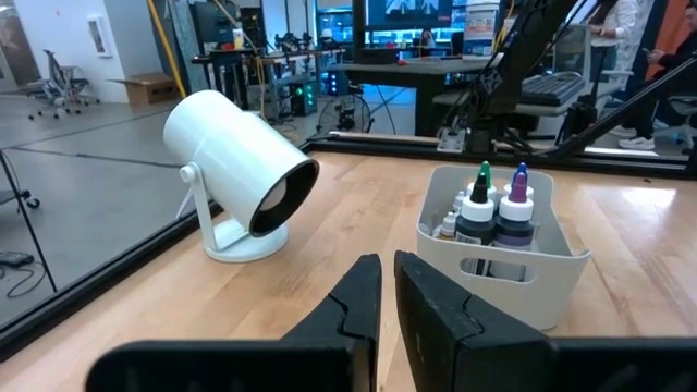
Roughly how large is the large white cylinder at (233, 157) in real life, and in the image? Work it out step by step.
True span ≈ 17.5 cm
Edges: (174, 110), (297, 208)
Apparent span = √((297 − 174)² + (208 − 110)²) = 157 px
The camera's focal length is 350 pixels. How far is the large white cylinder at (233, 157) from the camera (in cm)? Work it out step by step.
Depth = focal length × true span ÷ apparent span = 350 × 17.5 ÷ 157 = 39.0 cm
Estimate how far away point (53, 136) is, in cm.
422.7
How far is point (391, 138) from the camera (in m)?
0.83
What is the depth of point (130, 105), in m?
5.34
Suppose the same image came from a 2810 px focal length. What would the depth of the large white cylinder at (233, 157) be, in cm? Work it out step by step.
Depth = focal length × true span ÷ apparent span = 2810 × 17.5 ÷ 157 = 313.2 cm
